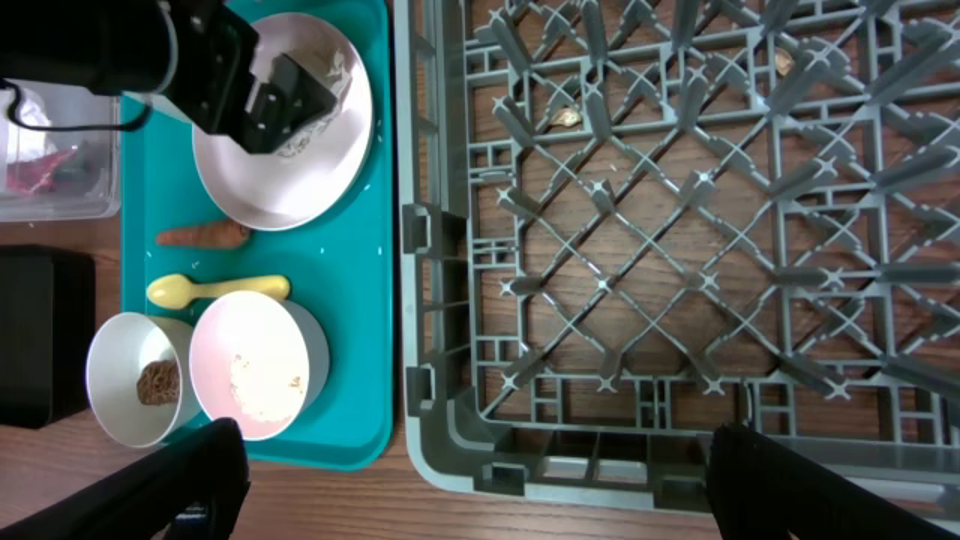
**Question:** Give me the side offset to the teal tray seen at (332, 254), measured from the fingertips. (Unit: centimeters)
**Answer:** 12.4 left

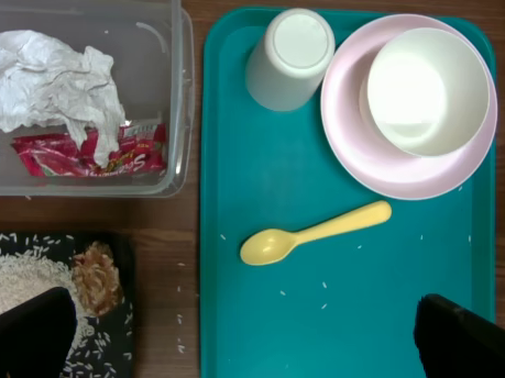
**Question:** Give me the side offset to the yellow spoon seen at (269, 246), measured from the fingertips. (Unit: centimeters)
**Answer:** 2.2 right

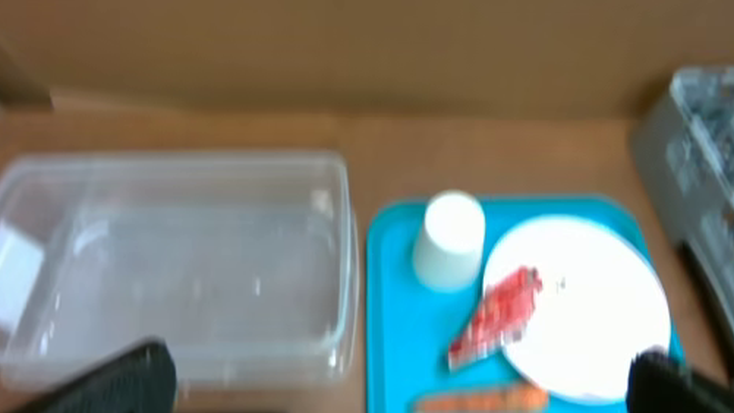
**Question:** Give me the side offset to the round pale plate seen at (601, 320), measured from the fingertips. (Unit: centimeters)
**Answer:** 19.9 right

